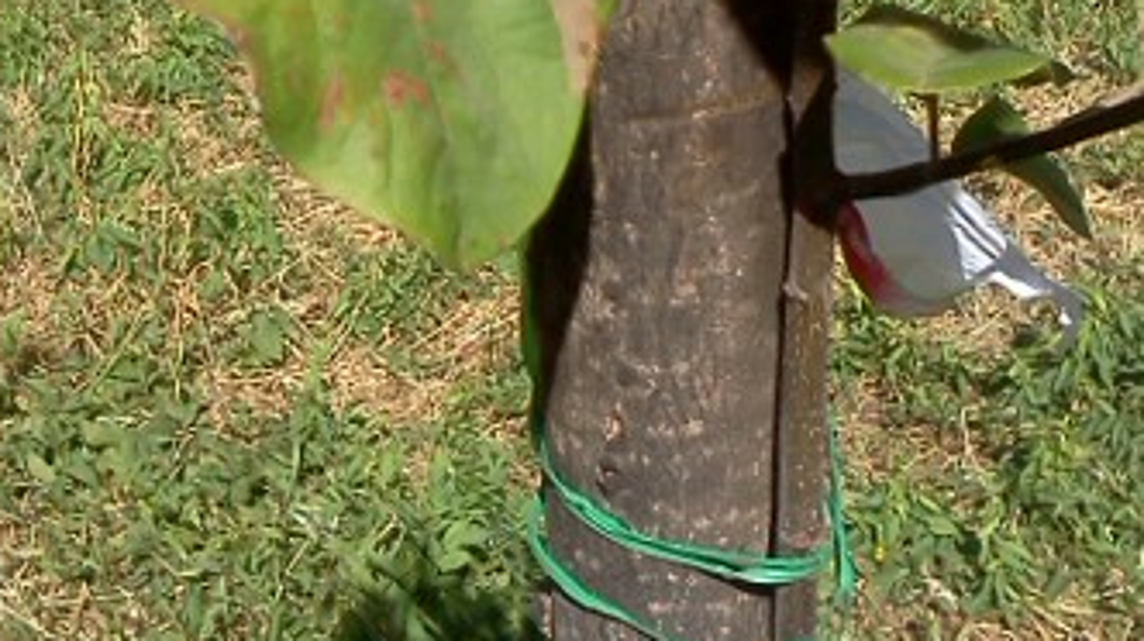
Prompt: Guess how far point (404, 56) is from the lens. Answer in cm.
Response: about 38.5 centimeters

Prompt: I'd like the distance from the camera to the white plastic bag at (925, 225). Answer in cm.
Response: about 58.5 centimeters

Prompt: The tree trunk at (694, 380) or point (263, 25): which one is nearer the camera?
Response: point (263, 25)

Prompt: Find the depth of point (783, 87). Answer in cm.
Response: about 52.7 centimeters

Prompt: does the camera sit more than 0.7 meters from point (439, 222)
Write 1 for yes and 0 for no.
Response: 0

